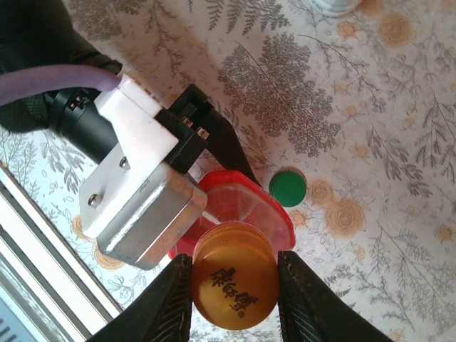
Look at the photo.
Q1. Suppose the orange cap at column 235, row 281 and the green cap at column 288, row 187 were shifted, keeping their distances from the camera, so it looked straight through both. Which would be at the back, the orange cap at column 235, row 281 or the green cap at column 288, row 187?
A1. The green cap.

Q2. If a robot cleared objects in order of distance from the camera, nearest first, would the green cap at column 288, row 187 be cleared before the orange cap at column 235, row 281?
A2. No.

